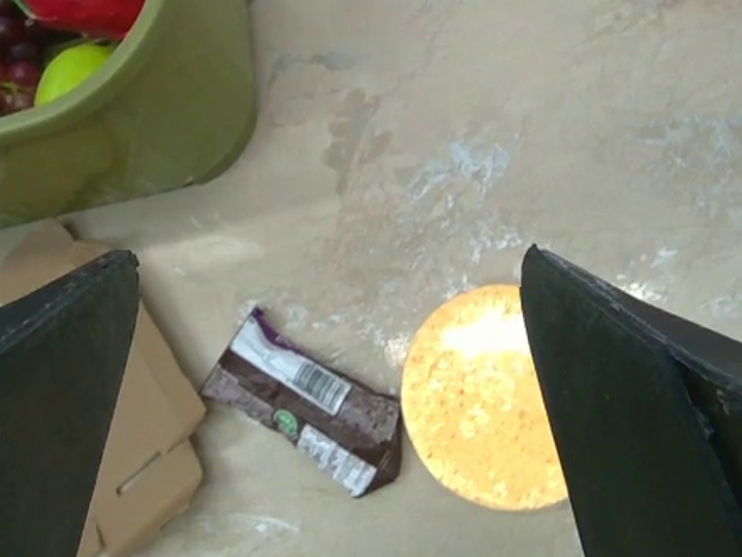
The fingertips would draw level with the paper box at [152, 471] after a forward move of 1.6 inches.
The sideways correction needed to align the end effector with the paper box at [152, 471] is 4.3 inches to the left.
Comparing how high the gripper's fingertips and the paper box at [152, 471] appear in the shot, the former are higher.
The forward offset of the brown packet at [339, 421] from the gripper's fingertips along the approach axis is 2.0 inches.
